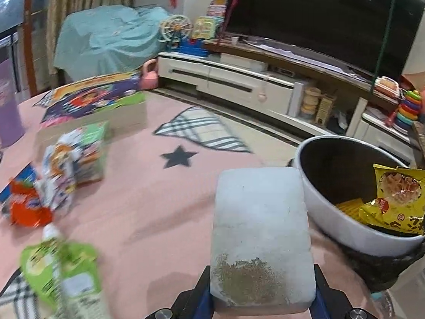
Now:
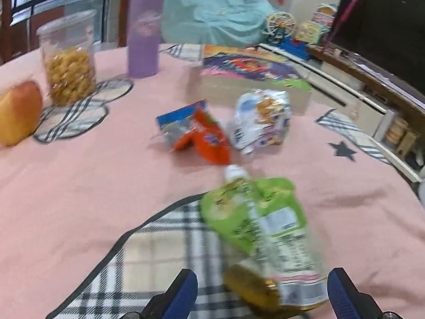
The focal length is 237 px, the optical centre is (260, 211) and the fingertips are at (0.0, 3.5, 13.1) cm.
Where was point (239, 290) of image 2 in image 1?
out of view
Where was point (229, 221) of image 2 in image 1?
[40, 278]
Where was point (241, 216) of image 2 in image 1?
[49, 275]
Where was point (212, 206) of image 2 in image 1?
[28, 262]
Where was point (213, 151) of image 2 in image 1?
[37, 215]
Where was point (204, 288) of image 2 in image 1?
out of view
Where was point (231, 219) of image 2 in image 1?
[41, 276]
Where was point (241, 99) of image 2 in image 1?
[44, 154]
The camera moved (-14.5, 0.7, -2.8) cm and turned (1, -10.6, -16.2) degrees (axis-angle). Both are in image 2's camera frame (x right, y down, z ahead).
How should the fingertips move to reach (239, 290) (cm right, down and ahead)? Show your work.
In image 1: out of view, so can't triangulate
Depth: about 14.5 cm
Right of the camera: about -1.3 cm
Down from the camera: about 5.0 cm
Offset = (right, down, depth) - fingertips = (-1.3, 5.0, 14.5) - (0.0, 3.5, 13.1) = (-1.3, 1.5, 1.4) cm
Between the fingers? no
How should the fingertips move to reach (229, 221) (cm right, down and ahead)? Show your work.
In image 1: (40, 278)
Lens distortion: too large to triangulate
Depth: about 17.5 cm
Right of the camera = (x - centre x) * depth / focal length = (229 - 260) * 17.5 / 237 = -2.3 cm
Down from the camera = (y - centre y) * depth / focal length = (221 - 211) * 17.5 / 237 = 0.7 cm
Offset = (right, down, depth) - fingertips = (-2.3, 0.7, 17.5) - (0.0, 3.5, 13.1) = (-2.3, -2.8, 4.4) cm
Between the fingers? no
